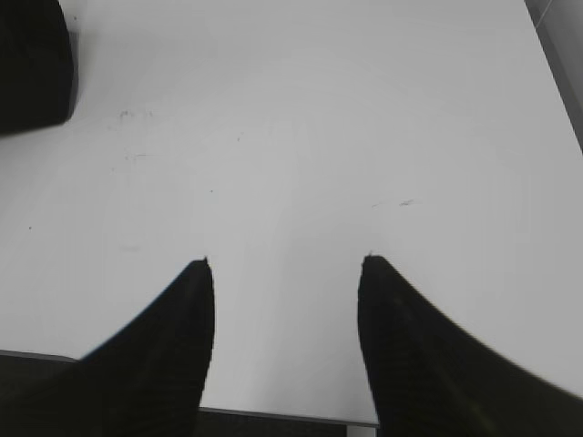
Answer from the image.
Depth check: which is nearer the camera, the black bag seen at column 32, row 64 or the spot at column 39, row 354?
the spot at column 39, row 354
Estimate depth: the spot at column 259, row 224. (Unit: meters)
around 0.389 m
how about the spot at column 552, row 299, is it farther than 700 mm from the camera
no
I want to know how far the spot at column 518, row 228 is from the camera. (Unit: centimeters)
around 39.1 cm
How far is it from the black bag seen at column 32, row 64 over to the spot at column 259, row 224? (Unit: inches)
around 10.1 in
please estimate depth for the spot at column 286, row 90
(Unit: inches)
around 19.0 in
